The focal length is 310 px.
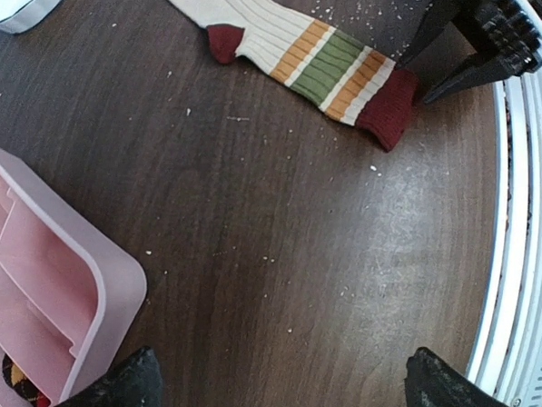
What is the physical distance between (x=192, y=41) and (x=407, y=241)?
264mm

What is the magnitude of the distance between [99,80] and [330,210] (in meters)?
0.256

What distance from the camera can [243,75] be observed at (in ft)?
0.829

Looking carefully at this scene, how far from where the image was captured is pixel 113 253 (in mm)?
196

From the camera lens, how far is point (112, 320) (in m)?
0.160

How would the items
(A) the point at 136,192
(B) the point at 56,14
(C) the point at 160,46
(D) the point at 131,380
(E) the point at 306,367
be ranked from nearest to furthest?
(D) the point at 131,380 → (E) the point at 306,367 → (A) the point at 136,192 → (C) the point at 160,46 → (B) the point at 56,14

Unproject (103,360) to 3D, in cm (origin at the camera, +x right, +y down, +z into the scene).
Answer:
(-12.4, 11.4, 18.2)

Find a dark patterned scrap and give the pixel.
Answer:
(17, 383)

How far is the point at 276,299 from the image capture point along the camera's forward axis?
0.223 metres

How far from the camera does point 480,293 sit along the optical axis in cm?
21.6

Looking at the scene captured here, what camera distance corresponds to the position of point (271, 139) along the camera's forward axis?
242mm

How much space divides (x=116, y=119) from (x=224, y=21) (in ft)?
0.455

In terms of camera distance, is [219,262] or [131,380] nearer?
[131,380]

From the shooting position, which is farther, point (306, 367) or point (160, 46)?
point (160, 46)

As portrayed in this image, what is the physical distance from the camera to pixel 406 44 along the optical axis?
0.255 m

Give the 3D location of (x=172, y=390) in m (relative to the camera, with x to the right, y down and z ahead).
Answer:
(-0.083, 0.154, 0.213)

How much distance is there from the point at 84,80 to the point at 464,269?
404 millimetres

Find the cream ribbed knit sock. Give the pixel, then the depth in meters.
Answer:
[290, 47], 0.252 meters

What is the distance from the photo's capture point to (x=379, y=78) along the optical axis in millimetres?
242
